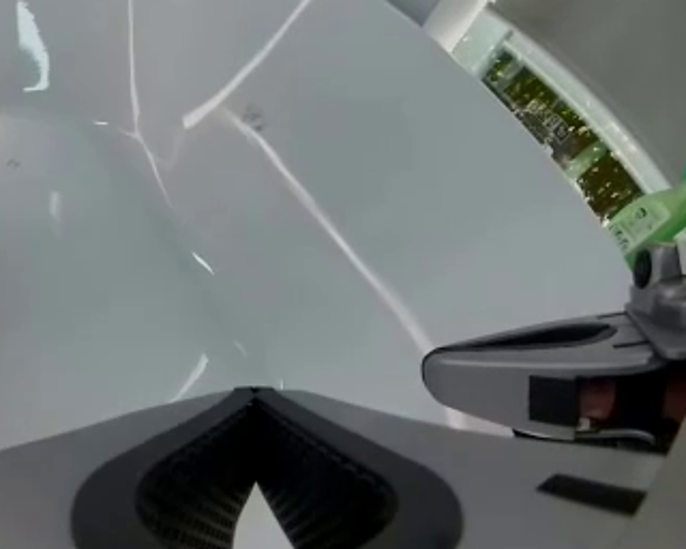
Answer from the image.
measured depth of the spot at (361,134) (mm): 332
distant one of the spot at (399,112), the spot at (455,367): spot at (399,112)
Euclidean the spot at (361,134)–the spot at (228,348) (mm): 320
depth reading for the spot at (380,389) (mm): 392
the spot at (404,312) camera depth (mm): 370
spatial distance the spot at (380,389) to the spot at (399,112) (mm): 307
distance from the spot at (455,367) to the spot at (457,282) (mm): 195
